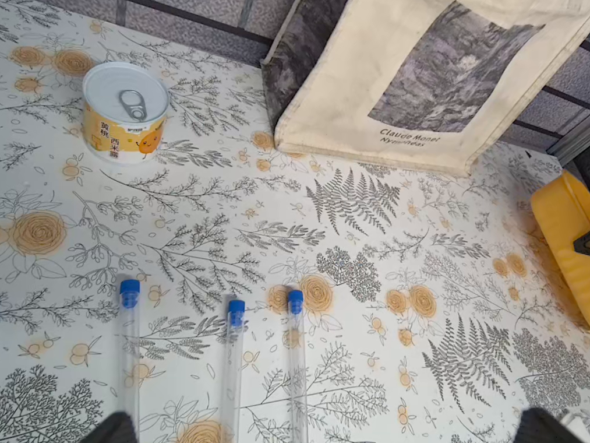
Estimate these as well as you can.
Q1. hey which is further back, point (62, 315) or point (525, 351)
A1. Point (525, 351).

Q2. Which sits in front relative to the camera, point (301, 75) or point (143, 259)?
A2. Point (143, 259).

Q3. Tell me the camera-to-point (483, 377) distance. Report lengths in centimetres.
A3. 46.0 cm.

